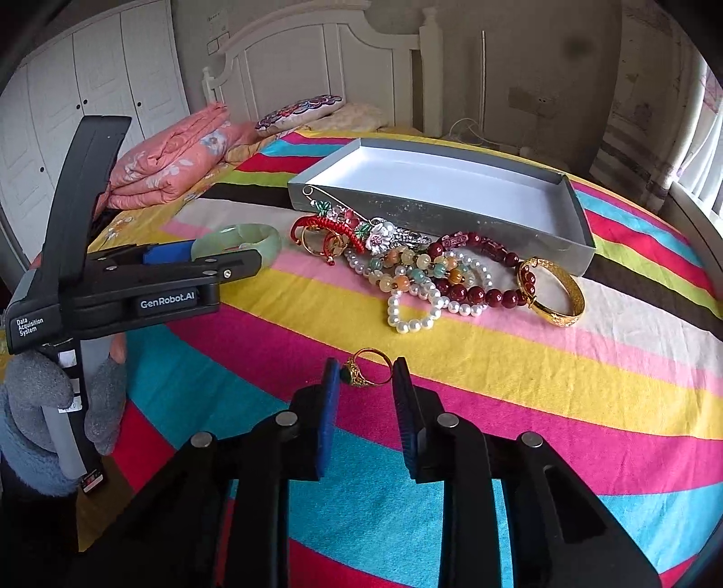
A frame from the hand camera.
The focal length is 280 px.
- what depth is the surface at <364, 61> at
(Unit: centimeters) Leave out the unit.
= 84.9
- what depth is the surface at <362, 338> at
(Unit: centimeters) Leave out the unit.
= 16.7
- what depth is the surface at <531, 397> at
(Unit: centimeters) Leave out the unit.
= 12.9
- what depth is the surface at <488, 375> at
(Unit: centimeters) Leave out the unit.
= 14.2
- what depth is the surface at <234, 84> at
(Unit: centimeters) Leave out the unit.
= 118.1
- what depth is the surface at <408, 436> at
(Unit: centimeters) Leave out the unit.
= 7.3
